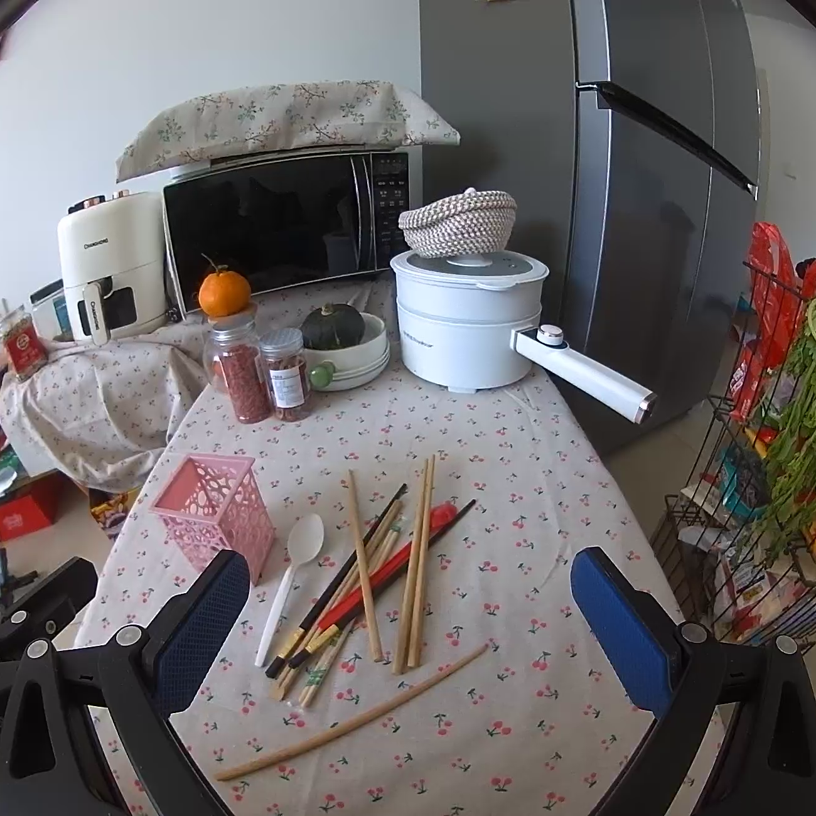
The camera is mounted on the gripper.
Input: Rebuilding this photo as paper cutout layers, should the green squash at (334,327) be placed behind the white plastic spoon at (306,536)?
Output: Yes
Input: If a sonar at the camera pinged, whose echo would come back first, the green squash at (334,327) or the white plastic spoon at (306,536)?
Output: The white plastic spoon
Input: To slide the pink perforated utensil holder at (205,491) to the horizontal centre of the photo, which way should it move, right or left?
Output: Right
